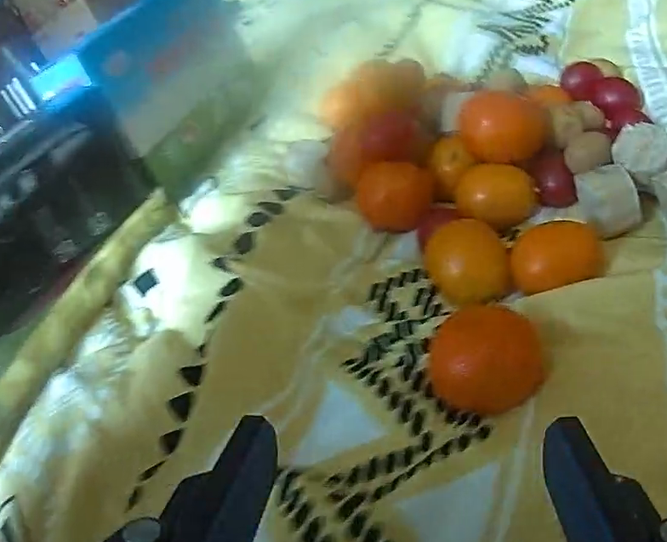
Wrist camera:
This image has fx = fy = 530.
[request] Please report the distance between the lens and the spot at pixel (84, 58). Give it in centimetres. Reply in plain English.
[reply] Seen from the camera, the spot at pixel (84, 58) lies at a depth of 32.8 cm.
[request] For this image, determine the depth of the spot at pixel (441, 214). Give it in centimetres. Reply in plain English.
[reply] The distance between the lens and the spot at pixel (441, 214) is 25.5 cm.
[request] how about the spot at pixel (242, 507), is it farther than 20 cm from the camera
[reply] no
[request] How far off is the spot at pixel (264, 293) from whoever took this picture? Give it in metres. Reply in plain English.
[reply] The spot at pixel (264, 293) appears at a camera distance of 0.268 m.
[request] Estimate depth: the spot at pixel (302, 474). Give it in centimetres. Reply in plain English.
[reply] The z-distance from the camera to the spot at pixel (302, 474) is 17.9 cm.
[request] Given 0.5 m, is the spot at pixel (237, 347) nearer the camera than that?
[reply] yes
